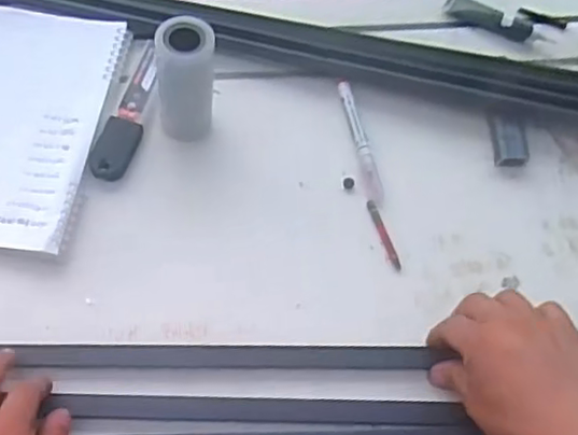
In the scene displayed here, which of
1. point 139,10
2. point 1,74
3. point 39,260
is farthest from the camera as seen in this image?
point 139,10

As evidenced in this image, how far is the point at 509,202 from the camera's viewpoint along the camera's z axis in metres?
0.651

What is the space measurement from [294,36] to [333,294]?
0.922 feet

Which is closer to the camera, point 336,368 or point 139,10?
point 336,368

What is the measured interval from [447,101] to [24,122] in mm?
393

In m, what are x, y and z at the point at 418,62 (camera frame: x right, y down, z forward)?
(0.122, -0.147, 0.712)

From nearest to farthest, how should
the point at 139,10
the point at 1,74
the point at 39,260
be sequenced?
the point at 39,260 → the point at 1,74 → the point at 139,10

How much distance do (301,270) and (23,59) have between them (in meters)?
0.327

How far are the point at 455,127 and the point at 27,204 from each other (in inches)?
15.55

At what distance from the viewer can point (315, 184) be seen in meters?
0.634

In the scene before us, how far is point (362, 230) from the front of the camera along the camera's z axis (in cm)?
61.4

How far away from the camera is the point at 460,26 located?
736mm

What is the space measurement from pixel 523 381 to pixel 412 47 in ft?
1.252

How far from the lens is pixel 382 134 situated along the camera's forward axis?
2.196 ft

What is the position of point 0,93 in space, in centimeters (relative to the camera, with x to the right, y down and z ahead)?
(-26.5, -11.5, 62.0)

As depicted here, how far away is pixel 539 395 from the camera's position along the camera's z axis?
1.491ft

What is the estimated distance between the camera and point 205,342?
1.815 feet

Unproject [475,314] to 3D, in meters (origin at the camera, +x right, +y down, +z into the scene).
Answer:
(0.136, 0.074, 0.528)

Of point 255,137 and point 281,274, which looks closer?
point 281,274

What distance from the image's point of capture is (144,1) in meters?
0.710

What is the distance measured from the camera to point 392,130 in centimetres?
67.1

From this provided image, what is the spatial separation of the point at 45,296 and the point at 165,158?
0.169 m
